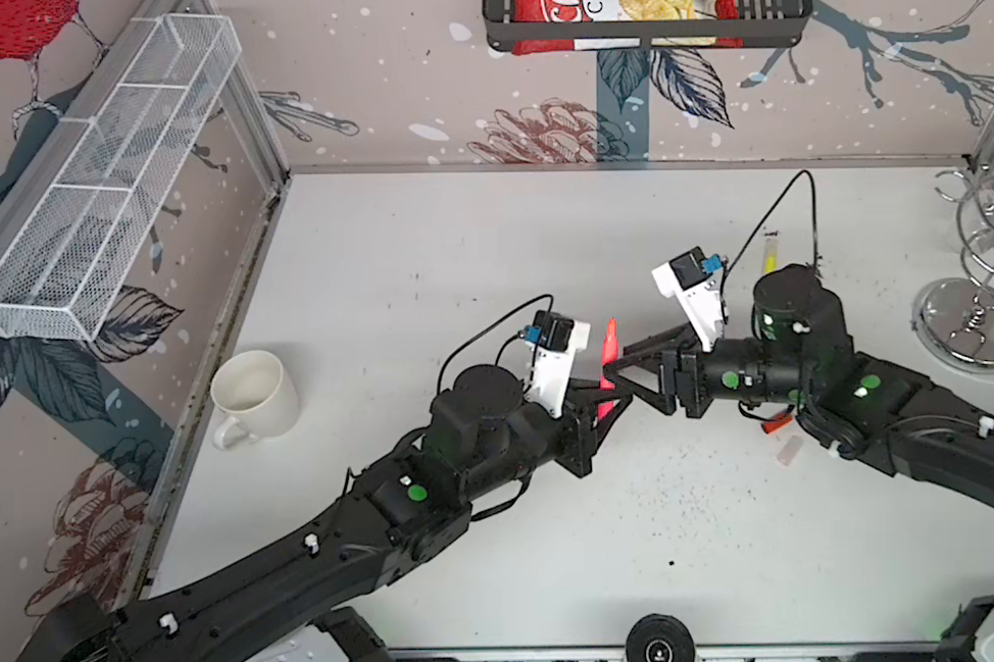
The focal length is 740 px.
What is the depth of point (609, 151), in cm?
125.8
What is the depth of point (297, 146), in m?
1.242
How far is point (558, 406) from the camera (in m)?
0.679
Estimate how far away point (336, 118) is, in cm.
120.3
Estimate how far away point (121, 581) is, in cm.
87.1
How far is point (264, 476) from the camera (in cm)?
91.6
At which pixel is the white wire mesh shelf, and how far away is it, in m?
(65, 264), 0.717 m
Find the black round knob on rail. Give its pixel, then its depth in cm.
(659, 650), 67.2 cm
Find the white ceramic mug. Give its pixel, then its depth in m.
(256, 395), 0.886 m
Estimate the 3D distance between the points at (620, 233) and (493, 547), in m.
0.540
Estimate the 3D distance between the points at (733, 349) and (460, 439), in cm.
26.0
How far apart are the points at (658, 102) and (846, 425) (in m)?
0.709
